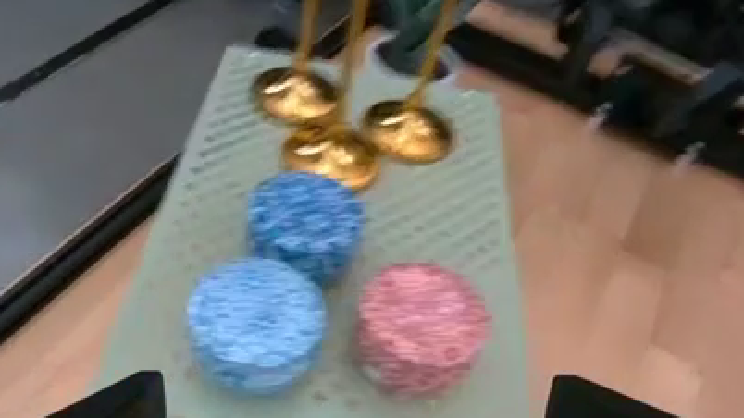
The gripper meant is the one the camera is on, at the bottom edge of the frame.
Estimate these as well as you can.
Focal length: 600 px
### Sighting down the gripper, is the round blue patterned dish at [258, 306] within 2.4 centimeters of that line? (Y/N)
N

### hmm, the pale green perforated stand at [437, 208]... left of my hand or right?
Right.

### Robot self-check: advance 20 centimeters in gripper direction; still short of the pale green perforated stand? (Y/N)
Y

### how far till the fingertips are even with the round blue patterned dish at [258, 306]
Still 16.4 centimeters.

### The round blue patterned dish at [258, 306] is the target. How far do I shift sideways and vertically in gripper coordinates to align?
The alignment correction needed for the round blue patterned dish at [258, 306] in the gripper's own frame is 2.9 centimeters to the left and 4.5 centimeters down.

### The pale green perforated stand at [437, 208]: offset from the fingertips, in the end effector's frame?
It's 8.1 centimeters to the right, 2.6 centimeters down and 29.6 centimeters forward in the gripper's frame.

